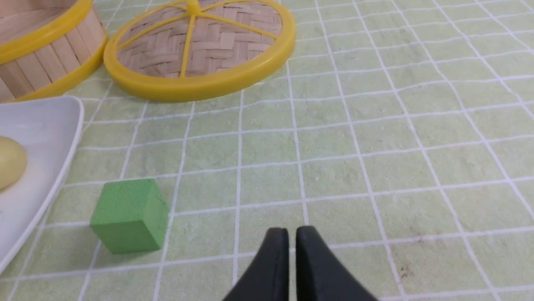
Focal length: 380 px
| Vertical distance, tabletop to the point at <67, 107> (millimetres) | 22 |
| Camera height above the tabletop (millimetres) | 217 |
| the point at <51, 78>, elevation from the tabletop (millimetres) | 20 |
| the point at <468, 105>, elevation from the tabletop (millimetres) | 0 |
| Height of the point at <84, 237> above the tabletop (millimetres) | 0 |
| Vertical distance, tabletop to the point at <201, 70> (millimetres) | 19 |
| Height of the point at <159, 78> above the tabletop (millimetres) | 18 |
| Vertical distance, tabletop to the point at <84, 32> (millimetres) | 40 |
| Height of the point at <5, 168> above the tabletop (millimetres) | 27 |
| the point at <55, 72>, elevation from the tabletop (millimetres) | 24 |
